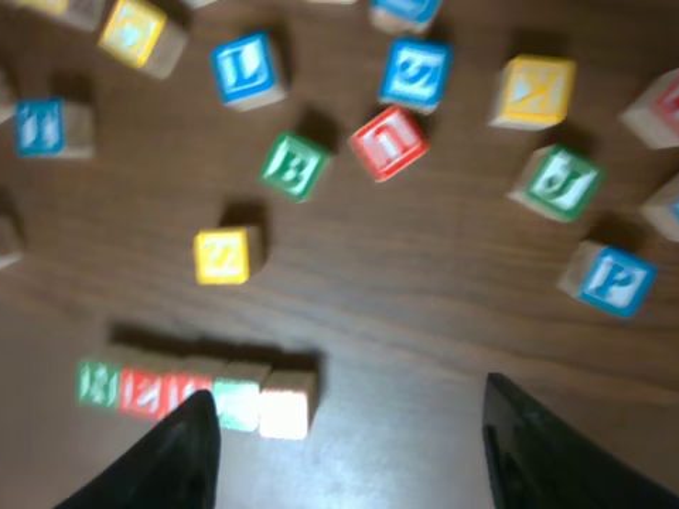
The direction the yellow block @ [222, 245] must move sideways to be horizontally centred in the image is right.
With respect to the yellow-faced cube @ [536, 79], the fingertips show up on the left side of the frame.
Gripper direction (vertical, image) to get away from the yellow-faced cube @ [536, 79]: down.
For the yellow block @ [222, 245] versus the yellow-faced cube @ [536, 79] in the camera frame, the vertical direction is down.
